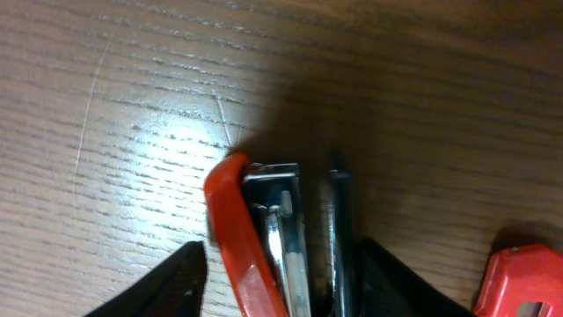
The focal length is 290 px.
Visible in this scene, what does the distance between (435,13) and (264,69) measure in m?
0.05

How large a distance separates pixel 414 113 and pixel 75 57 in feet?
0.33

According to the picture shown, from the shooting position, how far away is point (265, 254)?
0.273 ft

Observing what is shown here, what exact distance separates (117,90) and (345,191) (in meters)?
0.08

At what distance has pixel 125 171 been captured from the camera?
0.10m

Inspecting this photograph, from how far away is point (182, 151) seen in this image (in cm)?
9.3

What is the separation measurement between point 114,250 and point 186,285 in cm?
5.2

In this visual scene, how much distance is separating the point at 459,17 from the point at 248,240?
80mm

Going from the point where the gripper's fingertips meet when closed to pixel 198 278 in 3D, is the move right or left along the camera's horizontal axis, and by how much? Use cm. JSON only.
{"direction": "left", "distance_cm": 2.4}

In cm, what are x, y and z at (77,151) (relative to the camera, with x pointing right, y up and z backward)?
(-6.8, 0.2, -9.6)

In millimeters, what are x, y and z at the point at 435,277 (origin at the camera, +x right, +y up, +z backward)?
(56, -43, -101)

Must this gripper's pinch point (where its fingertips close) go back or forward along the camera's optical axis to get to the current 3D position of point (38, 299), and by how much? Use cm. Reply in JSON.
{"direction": "forward", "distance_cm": 3.1}

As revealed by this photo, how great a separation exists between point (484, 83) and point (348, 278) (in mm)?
69

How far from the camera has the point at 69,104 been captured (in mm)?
90

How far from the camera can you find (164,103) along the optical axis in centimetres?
8.7

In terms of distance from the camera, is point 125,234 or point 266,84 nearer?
point 266,84

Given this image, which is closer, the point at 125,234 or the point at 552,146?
the point at 552,146

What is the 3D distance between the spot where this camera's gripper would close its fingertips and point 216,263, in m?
0.03

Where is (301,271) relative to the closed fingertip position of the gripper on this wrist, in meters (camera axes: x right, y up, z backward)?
(0.007, 0.000, 0.009)

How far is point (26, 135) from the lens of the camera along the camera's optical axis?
96 millimetres

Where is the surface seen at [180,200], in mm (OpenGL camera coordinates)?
(-34, -15, -99)

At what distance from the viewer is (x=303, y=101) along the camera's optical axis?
0.08 meters

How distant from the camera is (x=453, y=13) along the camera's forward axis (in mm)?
71

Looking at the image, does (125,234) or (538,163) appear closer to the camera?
(538,163)

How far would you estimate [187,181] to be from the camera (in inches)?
3.80
